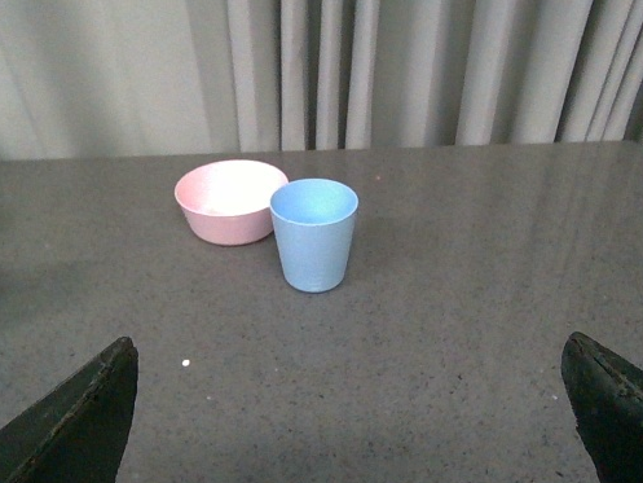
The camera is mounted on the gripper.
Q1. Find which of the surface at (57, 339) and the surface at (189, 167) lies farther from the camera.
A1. surface at (189, 167)

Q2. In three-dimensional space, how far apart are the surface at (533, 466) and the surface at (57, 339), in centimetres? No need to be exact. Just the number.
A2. 37

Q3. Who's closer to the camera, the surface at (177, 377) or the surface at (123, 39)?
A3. surface at (177, 377)

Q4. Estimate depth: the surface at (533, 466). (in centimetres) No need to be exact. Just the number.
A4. 33

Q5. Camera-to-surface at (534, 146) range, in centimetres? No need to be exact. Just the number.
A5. 73

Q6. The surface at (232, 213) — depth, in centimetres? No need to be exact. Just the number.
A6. 58

